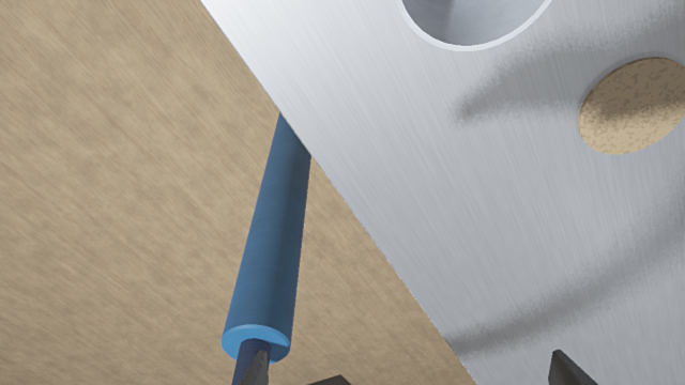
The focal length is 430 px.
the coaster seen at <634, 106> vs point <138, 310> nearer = coaster seen at <634, 106>
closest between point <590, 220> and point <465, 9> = point <465, 9>
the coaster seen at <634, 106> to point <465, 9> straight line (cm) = 20.7
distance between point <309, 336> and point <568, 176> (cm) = 161.1
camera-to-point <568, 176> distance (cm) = 41.7
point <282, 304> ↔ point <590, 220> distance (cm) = 38.0
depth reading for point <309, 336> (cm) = 185.4
